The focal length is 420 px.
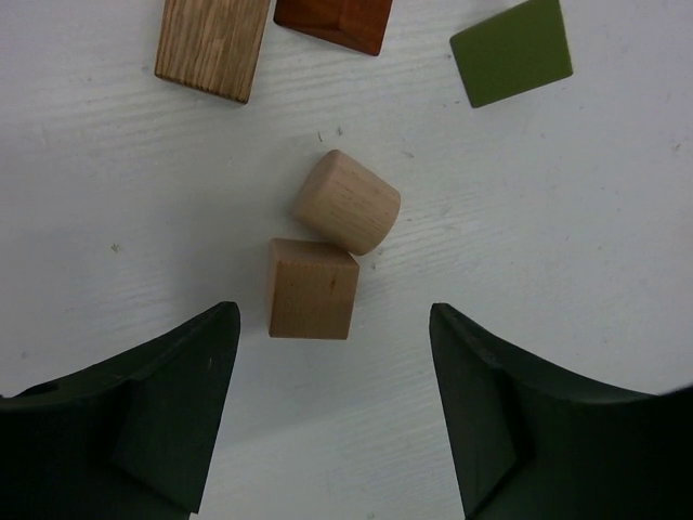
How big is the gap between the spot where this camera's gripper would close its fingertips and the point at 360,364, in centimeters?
5.3

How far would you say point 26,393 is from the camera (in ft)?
0.242

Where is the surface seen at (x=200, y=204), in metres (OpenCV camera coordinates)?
(-0.057, -0.022, 0.156)

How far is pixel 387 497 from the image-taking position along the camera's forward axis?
22.4 cm

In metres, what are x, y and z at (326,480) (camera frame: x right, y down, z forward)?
(-0.014, 0.108, 0.210)

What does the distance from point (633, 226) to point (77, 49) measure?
0.248 meters

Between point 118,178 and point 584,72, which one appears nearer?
point 118,178

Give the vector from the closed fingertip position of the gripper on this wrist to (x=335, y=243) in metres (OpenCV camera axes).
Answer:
(0.001, -0.032, 0.022)

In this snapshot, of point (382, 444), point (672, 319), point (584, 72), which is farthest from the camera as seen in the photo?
point (672, 319)

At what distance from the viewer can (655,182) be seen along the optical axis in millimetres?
206

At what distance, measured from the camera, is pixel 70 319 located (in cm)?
15.6

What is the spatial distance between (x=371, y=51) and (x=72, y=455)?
147 millimetres

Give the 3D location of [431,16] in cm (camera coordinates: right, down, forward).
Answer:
(2.9, -9.2, 15.7)

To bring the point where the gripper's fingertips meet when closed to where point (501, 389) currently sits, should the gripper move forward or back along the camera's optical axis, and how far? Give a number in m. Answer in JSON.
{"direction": "back", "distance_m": 0.066}

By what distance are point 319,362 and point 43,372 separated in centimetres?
10.7

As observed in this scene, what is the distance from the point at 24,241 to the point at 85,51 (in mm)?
67

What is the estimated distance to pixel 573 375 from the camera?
0.084 metres

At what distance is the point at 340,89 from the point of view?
0.513 feet

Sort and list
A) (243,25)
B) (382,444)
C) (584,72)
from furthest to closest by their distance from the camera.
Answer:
1. (382,444)
2. (584,72)
3. (243,25)

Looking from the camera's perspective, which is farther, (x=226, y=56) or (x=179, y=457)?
(x=226, y=56)

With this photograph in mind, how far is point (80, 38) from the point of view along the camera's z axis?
0.132m

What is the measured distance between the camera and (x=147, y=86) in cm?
14.0

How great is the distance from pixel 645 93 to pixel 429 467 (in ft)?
0.693

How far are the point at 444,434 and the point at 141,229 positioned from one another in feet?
0.576

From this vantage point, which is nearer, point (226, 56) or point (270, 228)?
point (226, 56)

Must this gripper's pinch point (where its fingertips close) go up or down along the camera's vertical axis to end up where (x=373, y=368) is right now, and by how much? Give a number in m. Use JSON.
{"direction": "down", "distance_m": 0.025}

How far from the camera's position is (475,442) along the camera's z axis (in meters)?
0.099
